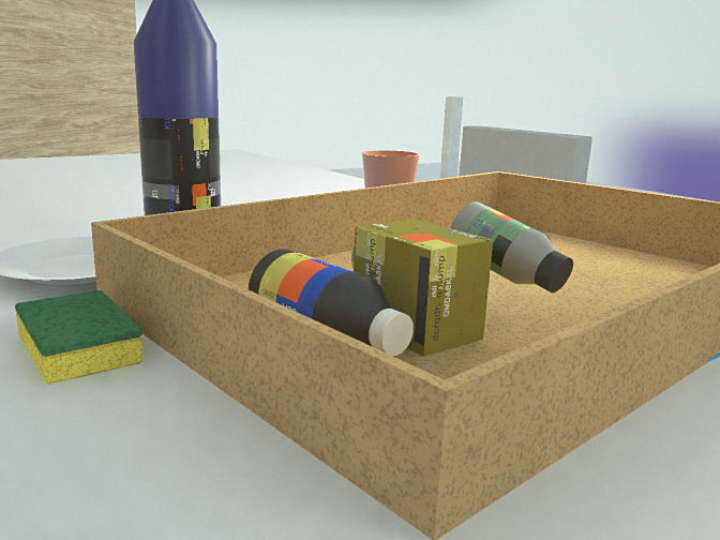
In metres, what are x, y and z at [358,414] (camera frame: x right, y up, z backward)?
(-0.001, -0.071, -0.314)

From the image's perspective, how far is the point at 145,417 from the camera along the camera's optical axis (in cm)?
37.9

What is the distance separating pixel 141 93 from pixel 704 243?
25.51 inches

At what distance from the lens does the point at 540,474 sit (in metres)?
0.345

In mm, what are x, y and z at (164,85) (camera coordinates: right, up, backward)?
(-202, 191, -644)

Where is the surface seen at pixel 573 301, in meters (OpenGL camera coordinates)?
(0.200, -0.030, -0.612)

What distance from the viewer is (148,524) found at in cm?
28.8

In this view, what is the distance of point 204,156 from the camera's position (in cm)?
68.1

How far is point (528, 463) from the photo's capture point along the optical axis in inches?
13.19

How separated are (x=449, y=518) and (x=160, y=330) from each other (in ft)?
0.894

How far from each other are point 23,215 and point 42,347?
588 mm

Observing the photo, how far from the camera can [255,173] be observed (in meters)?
1.385

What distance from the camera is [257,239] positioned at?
0.665 metres

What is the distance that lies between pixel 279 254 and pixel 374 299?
104 mm

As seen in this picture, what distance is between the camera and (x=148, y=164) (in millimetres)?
676

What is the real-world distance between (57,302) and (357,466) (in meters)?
0.298

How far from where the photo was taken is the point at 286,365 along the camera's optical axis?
0.354 metres

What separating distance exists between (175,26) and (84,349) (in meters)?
0.372
